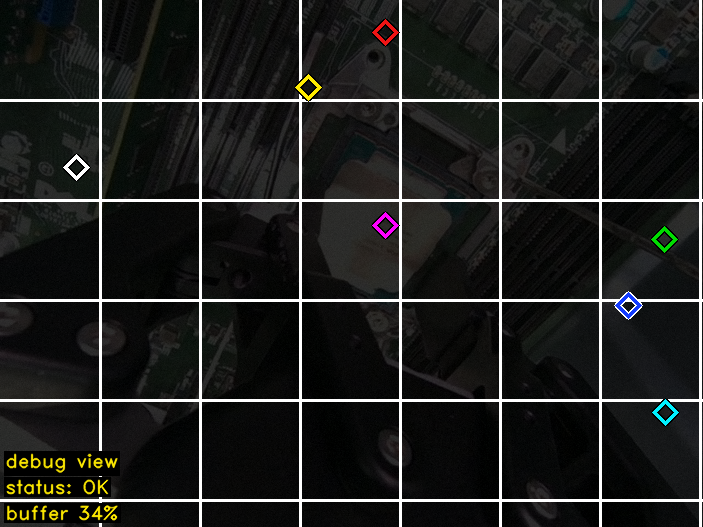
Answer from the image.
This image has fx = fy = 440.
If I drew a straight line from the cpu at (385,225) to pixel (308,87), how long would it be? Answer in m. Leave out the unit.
0.05

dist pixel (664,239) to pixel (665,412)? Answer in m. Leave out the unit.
0.06

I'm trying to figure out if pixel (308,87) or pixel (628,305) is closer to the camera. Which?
pixel (308,87)

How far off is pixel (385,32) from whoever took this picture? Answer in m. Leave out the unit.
0.13

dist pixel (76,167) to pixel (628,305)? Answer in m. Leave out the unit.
0.21

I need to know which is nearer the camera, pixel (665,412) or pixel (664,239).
pixel (665,412)

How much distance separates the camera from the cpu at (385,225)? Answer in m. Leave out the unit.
0.15

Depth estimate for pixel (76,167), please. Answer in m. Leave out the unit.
0.15

